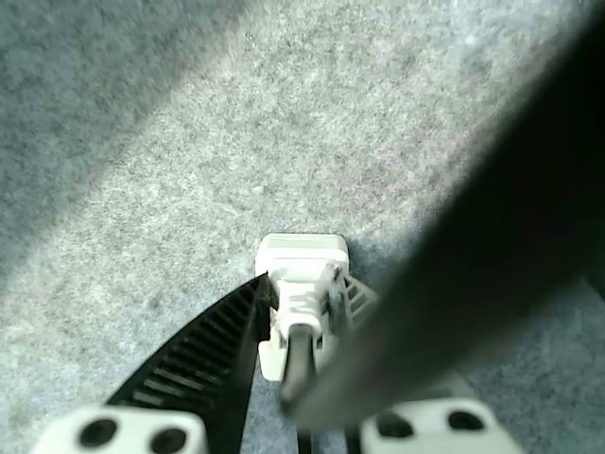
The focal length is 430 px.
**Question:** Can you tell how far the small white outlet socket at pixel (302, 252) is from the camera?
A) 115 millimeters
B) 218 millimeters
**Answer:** A)

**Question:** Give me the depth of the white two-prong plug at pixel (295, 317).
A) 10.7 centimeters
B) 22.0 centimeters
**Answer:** A)

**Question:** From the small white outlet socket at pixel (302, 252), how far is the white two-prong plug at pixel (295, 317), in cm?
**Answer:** 1.8 centimeters

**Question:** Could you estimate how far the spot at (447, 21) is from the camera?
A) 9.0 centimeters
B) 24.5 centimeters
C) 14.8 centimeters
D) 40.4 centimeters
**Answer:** A)

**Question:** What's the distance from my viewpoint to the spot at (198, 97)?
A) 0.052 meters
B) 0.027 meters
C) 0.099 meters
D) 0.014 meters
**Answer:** C)

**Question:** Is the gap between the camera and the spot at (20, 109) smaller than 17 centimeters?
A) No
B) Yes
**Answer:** B)

